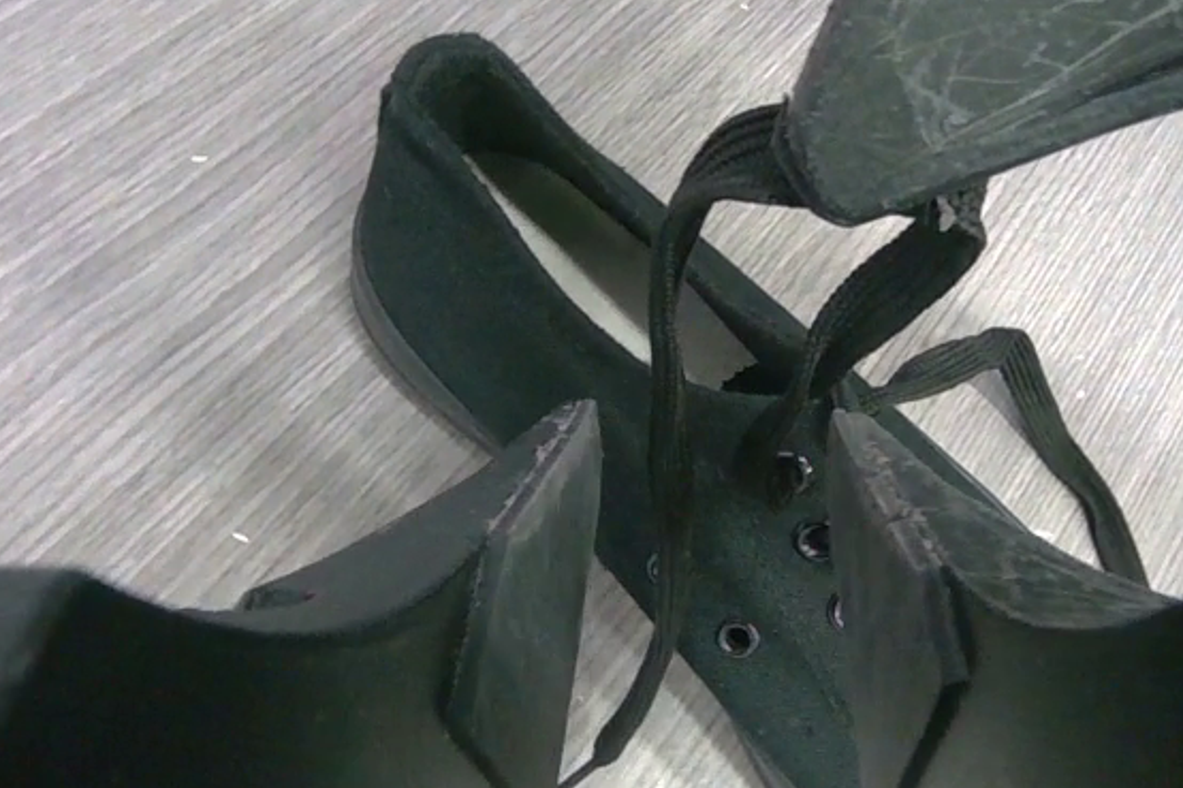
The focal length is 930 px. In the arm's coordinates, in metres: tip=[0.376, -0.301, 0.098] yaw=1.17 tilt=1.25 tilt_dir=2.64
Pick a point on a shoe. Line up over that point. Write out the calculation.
Shoe: pixel (522, 317)
Spot straight below the gripper: (666, 462)
Offset right in the picture: about -0.029 m
Offset up in the picture: about 0.025 m
Picture right, in the arm's axes = (cos(yaw), sin(yaw)) = (cos(1.17), sin(1.17)) = (0.390, 0.921)
Picture up, in the arm's axes = (-sin(yaw), cos(yaw)) = (-0.921, 0.390)
Move = offset right * picture right + offset up * picture up = -0.029 * (0.390, 0.921) + 0.025 * (-0.921, 0.390) = (-0.034, -0.017) m
New position = tip + move = (0.376, -0.301) + (-0.034, -0.017) = (0.342, -0.318) m
Distance to move = sqrt((-0.034)^2 + (-0.017)^2) = 0.038 m
Lined up before moving (within 0.02 m)? 0.038 >= 0.02, so no
